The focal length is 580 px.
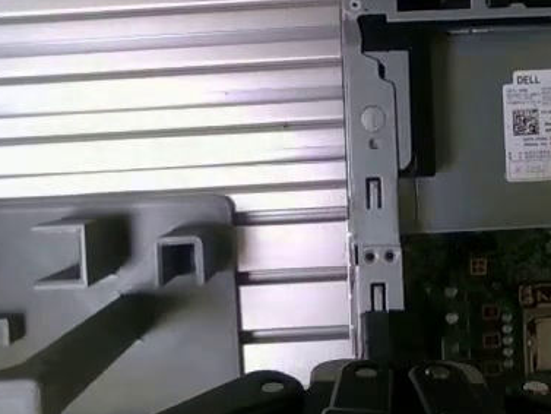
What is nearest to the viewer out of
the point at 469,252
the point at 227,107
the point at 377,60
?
the point at 377,60

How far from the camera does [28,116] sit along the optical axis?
0.397m

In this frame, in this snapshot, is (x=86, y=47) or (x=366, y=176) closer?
(x=366, y=176)

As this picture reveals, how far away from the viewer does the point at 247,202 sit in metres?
0.385

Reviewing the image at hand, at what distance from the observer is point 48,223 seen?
1.218 feet

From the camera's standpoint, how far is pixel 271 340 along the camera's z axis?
392mm

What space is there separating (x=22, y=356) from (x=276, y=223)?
18.8cm

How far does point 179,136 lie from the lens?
38.6 cm

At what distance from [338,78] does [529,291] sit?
183 millimetres

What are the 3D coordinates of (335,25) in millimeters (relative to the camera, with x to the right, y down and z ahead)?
(39, -117, 364)

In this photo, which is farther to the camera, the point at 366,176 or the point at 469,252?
the point at 469,252

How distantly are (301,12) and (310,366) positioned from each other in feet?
0.761

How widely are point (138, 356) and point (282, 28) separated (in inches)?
9.19

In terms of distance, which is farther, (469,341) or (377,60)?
(469,341)

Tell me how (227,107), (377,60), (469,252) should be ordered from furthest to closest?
(227,107) > (469,252) > (377,60)

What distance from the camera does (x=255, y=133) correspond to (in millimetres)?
379

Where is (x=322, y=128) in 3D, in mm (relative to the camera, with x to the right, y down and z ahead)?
(31, -51, 373)

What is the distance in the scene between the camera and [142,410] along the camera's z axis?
40.1 centimetres

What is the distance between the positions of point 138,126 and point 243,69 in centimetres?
7.9

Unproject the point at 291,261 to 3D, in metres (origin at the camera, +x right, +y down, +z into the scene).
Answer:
(0.011, 0.035, 0.385)

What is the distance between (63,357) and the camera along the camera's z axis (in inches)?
11.56

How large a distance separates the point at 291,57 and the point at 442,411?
0.992 feet

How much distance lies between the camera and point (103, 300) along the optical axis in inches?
15.62
